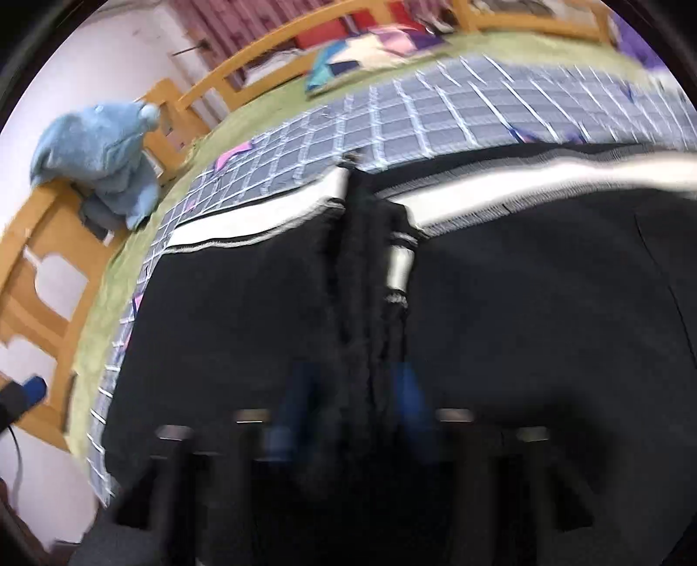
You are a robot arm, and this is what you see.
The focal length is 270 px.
Query: Guess how far the pants @ x=523, y=305 is from the lens. Measure in mm.
Result: Approx. 100 millimetres.
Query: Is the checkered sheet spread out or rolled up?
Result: Spread out
Query: Please tell me the depth of the spot at pixel x=462, y=283 as seen from the camera. Measure in mm.
Result: Approx. 118 millimetres.
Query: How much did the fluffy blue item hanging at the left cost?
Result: Can't tell from the photo
Query: how far is the spot at pixel x=458, y=395 from the spot at pixel x=506, y=279 in real life
Measure in mm.
Result: Approx. 58 millimetres.
Query: How far are the pants @ x=523, y=305 and the spot at pixel x=462, y=283 from each other in mm?
Result: Approx. 31 millimetres.
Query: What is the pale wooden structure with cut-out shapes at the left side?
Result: A bed rail
